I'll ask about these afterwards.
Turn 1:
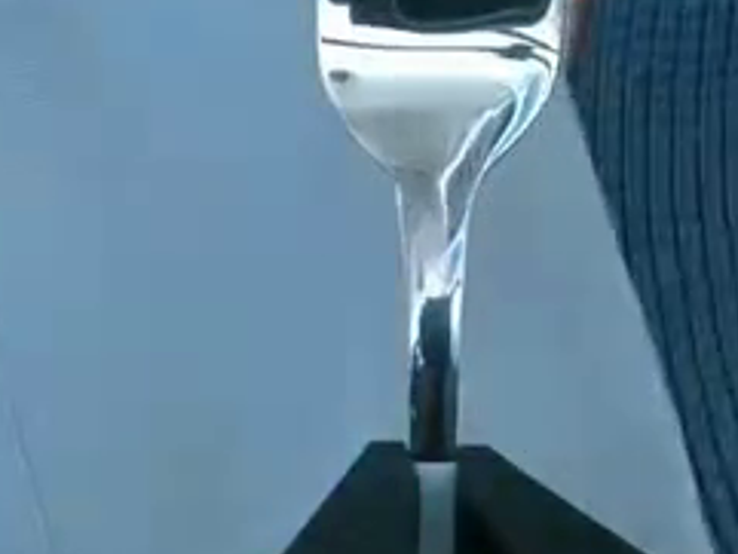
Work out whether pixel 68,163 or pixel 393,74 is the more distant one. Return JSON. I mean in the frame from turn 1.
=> {"result": "pixel 68,163"}
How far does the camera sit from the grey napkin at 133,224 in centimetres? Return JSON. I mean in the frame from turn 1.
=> {"result_cm": 16.2}
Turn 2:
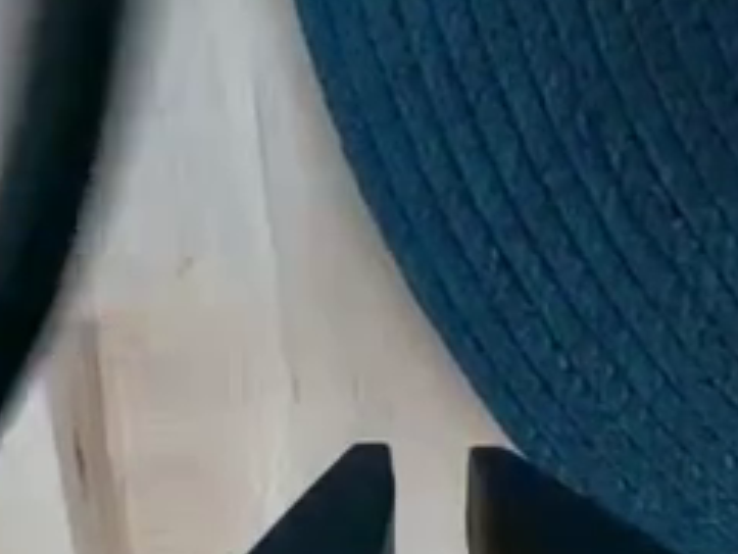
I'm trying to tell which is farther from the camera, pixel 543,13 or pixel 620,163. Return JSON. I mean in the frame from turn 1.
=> {"result": "pixel 620,163"}
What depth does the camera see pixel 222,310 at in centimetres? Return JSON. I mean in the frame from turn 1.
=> {"result_cm": 16.4}
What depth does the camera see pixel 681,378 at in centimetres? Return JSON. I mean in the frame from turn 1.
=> {"result_cm": 17.8}
